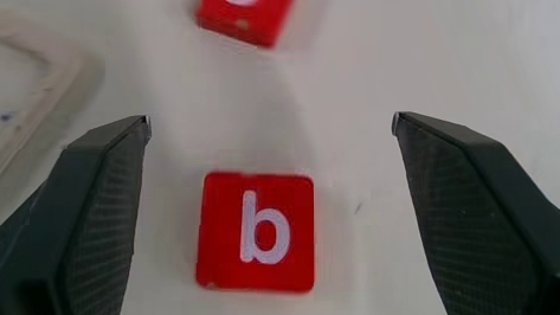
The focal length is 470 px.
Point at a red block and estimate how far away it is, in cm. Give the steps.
Position in the image: (258, 217)
Edges: (254, 289), (260, 175)
Span in the image = sqrt((260 - 254)**2 + (289 - 175)**2) = 114 px
True span ~ 3.2 cm
Depth = focal length * true span / span in the image = 470 * 3.2 / 114 = 13.2 cm
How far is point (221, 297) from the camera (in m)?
0.127
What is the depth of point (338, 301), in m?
0.127
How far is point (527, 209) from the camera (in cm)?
6.4
